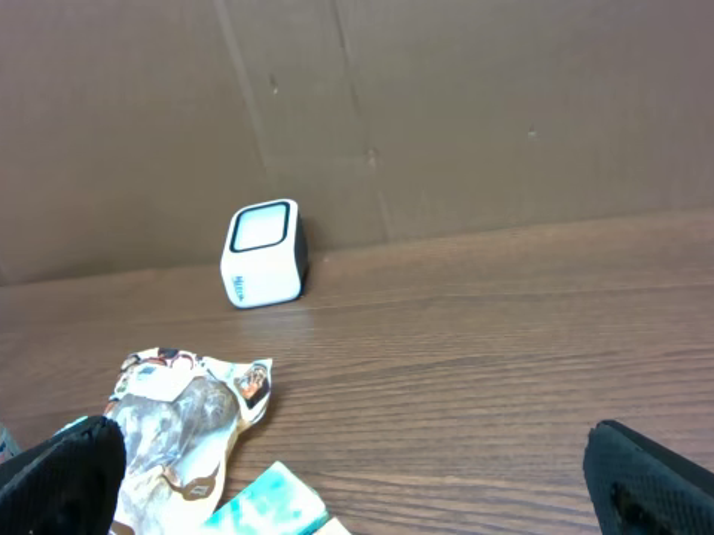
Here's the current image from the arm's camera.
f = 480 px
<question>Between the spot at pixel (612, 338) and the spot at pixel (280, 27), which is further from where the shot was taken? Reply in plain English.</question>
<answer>The spot at pixel (280, 27) is deeper.</answer>
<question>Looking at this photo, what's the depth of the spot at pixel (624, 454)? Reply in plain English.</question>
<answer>The depth is 82 mm.</answer>
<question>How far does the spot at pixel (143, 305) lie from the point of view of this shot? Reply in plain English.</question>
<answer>I'd estimate 653 mm.</answer>
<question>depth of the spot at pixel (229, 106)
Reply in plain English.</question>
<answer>620 mm or so.</answer>
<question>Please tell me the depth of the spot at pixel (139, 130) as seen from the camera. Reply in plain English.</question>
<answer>Roughly 672 mm from the viewpoint.</answer>
